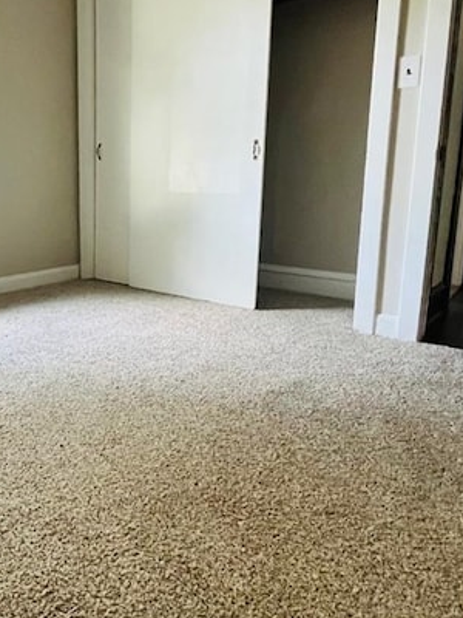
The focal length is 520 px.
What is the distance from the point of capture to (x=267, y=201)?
3.96m

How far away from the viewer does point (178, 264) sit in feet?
10.8

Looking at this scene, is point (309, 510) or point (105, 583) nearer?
point (105, 583)

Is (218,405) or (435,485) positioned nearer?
(435,485)

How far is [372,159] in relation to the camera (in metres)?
2.57

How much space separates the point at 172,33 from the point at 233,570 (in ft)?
9.57

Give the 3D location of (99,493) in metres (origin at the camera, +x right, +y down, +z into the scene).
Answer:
(-0.32, 0.43, 1.24)

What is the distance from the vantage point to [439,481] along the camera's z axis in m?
1.42

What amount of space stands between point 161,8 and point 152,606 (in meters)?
3.10

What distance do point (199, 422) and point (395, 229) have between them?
148 cm

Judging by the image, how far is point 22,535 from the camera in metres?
1.07

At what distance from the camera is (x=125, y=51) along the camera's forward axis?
3165 millimetres

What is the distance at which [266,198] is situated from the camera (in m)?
3.96

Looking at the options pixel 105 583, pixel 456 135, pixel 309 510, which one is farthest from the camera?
pixel 456 135

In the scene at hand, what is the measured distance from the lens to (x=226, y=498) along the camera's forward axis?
50.2 inches

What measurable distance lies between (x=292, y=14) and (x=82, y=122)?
162 cm

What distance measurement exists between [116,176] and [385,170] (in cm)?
174

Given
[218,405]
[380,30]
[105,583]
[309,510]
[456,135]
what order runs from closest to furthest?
[105,583] → [309,510] → [218,405] → [380,30] → [456,135]

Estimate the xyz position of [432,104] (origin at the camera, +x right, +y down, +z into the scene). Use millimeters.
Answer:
(857, -912, 2396)

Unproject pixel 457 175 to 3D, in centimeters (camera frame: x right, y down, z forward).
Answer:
(128, -80, 325)

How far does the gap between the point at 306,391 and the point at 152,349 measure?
2.29 ft

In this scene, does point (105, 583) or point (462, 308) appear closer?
point (105, 583)

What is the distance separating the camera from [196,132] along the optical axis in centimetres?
305
